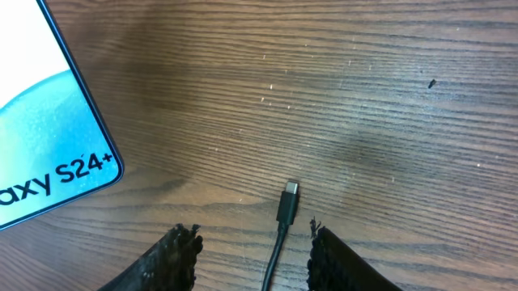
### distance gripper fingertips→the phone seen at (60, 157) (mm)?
About 99mm straight-line.

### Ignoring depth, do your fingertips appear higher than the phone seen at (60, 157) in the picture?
No.

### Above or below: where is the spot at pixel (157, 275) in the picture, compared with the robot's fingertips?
The spot at pixel (157, 275) appears below the robot's fingertips in the picture.

